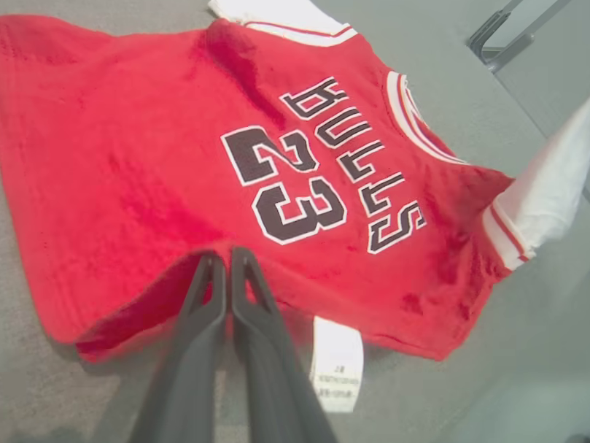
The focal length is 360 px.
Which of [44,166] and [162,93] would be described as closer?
[44,166]

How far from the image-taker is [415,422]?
0.26m

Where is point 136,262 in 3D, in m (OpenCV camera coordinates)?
(-0.088, 0.023, 0.189)

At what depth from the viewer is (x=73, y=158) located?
198 mm

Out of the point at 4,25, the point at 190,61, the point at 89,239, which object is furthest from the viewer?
the point at 190,61

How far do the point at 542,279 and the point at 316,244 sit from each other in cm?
29.8

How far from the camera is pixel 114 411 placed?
160 mm

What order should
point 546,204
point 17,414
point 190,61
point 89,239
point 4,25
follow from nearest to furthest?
1. point 17,414
2. point 89,239
3. point 4,25
4. point 546,204
5. point 190,61

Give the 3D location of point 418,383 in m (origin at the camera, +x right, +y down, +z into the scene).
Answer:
(0.091, 0.122, 0.280)

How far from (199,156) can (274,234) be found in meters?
0.08

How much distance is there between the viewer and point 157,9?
1.085 feet

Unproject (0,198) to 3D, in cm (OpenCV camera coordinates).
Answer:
(-15.9, -1.3, 17.1)

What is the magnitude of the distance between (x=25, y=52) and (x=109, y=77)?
54 mm

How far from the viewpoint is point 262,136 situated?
295 millimetres

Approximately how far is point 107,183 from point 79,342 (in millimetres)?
93

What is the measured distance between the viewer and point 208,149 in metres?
0.26

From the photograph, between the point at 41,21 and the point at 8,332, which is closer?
the point at 8,332

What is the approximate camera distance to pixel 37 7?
25.3 cm

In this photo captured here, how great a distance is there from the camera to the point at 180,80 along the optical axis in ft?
0.89

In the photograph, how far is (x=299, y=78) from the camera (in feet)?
1.09

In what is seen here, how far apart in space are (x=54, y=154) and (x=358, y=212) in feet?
0.71

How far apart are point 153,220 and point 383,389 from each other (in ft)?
0.65

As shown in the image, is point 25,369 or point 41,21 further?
point 41,21
